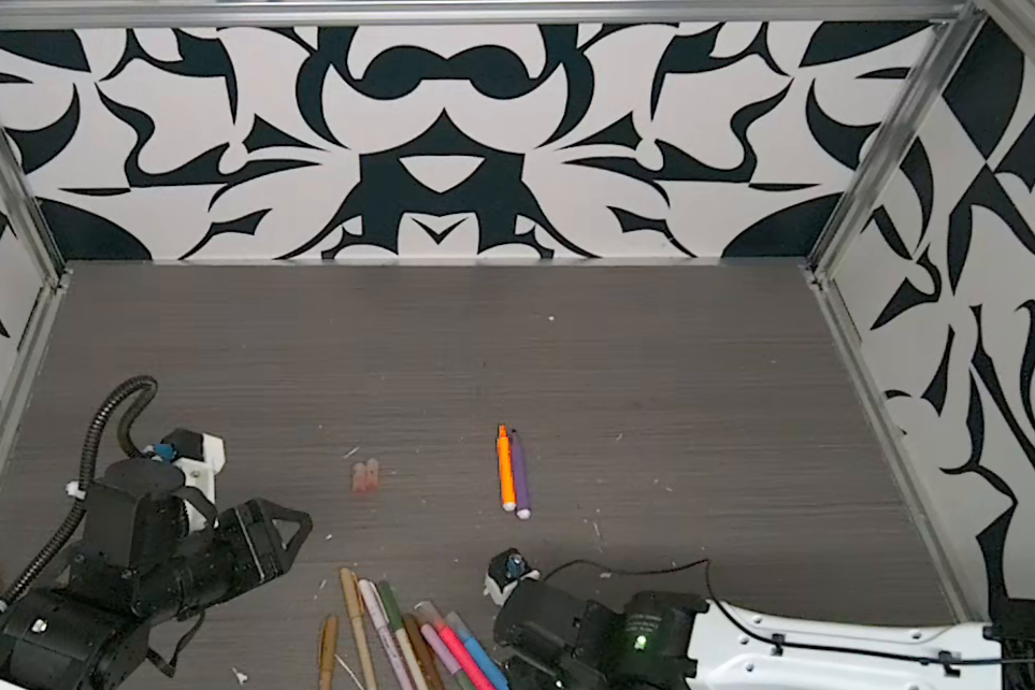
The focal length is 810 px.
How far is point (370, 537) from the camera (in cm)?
96.1
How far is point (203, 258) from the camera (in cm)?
126.5
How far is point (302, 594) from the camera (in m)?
0.909
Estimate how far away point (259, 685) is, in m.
0.848
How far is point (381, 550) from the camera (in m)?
0.946
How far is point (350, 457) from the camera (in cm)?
101.8
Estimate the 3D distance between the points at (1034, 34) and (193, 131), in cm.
97.0
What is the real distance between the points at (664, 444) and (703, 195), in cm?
39.5
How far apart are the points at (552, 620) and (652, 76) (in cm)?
73.3
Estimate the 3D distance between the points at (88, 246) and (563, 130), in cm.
72.8
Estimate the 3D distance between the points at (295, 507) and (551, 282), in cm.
55.1
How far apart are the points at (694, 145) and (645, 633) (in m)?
0.763
